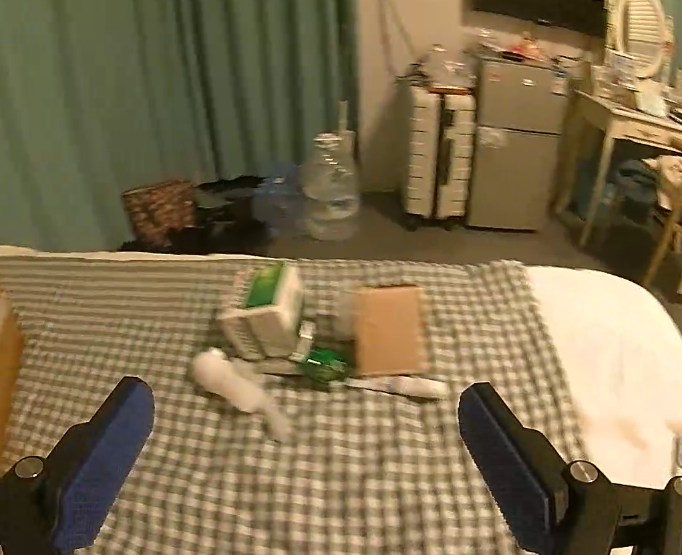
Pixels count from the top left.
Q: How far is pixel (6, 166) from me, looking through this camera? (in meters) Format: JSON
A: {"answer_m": 0.842}
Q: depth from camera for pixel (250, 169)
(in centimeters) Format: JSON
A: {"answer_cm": 225.7}
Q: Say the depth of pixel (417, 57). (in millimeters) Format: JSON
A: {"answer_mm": 1757}
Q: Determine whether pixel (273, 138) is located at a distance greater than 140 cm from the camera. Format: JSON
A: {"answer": true}
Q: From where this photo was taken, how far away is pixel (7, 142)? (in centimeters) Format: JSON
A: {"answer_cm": 83.1}
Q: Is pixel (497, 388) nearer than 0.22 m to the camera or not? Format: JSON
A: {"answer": false}
